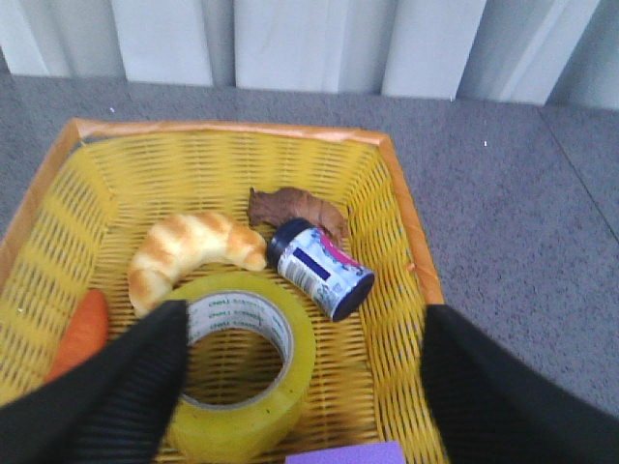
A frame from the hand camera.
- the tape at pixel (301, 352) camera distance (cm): 29.8
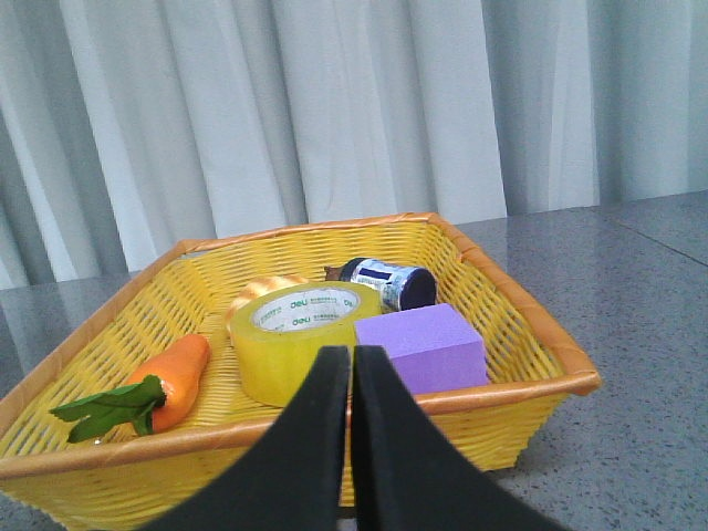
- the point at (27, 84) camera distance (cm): 71.3
